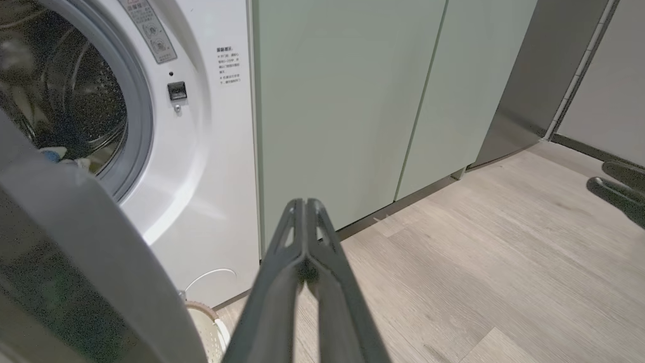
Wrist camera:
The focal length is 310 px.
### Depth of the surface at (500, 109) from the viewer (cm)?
105.4 centimetres

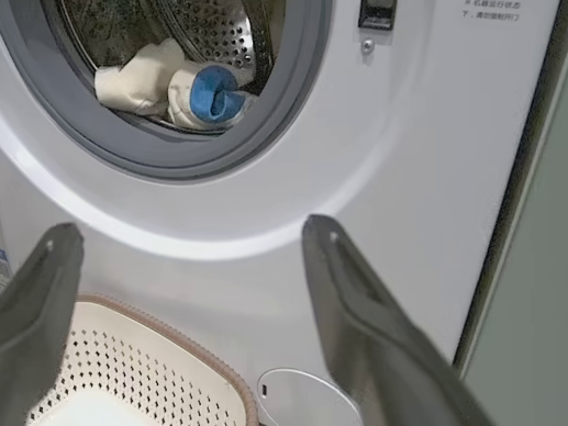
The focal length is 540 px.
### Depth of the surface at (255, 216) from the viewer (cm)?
48.9 centimetres

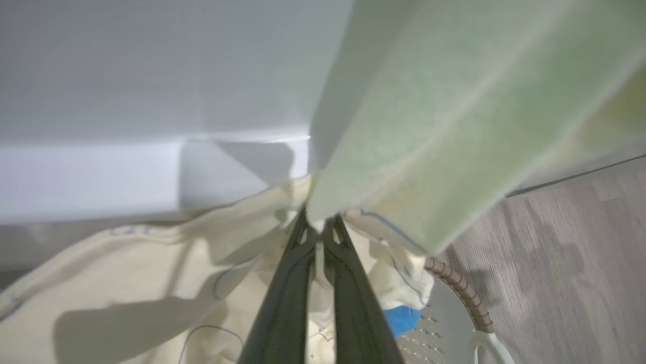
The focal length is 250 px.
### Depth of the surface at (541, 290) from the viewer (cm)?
41.4 centimetres

